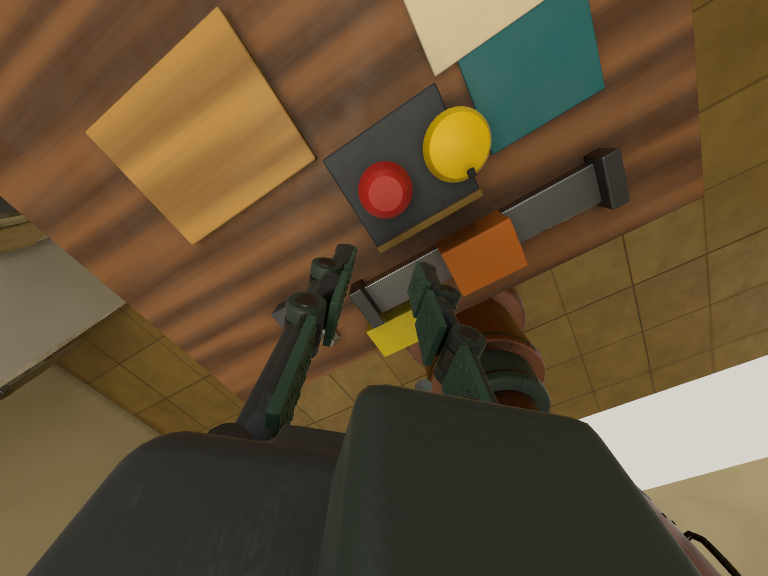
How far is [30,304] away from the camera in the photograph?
37.29 inches

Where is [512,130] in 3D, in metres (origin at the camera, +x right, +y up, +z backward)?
(0.114, 0.140, -0.250)

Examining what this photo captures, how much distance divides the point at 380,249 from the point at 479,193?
0.095m

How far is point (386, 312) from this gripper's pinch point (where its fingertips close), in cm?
17.2

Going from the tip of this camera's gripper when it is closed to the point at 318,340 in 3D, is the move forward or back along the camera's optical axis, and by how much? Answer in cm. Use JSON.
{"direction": "back", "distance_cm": 5.4}

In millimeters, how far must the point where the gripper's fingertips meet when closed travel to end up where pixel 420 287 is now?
23

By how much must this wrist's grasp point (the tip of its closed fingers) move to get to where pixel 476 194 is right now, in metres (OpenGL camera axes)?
(0.076, 0.074, -0.059)

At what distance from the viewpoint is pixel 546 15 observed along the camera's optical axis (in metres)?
0.215

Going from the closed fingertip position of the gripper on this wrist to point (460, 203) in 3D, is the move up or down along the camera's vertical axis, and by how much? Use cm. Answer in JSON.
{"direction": "up", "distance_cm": 6.8}

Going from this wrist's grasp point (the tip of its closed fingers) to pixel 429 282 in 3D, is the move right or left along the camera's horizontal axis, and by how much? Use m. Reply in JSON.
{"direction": "right", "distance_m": 0.026}

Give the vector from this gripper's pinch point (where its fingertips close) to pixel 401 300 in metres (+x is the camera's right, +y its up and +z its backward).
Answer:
(0.020, -0.016, -0.145)

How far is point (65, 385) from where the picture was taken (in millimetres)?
1466

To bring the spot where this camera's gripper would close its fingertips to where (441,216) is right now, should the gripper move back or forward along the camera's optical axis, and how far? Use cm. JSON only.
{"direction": "forward", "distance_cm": 6.7}

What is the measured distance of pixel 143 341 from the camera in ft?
4.624

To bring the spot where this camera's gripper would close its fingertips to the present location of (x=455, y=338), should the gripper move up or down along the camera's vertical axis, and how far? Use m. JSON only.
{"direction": "down", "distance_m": 0.023}

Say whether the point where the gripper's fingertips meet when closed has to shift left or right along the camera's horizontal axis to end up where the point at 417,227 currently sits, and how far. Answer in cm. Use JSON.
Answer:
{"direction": "right", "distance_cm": 2.9}

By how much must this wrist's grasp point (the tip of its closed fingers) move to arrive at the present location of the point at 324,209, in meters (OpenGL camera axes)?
(-0.060, 0.077, -0.112)

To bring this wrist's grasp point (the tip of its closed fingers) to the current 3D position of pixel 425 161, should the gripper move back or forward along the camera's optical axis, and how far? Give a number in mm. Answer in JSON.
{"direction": "forward", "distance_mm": 45}
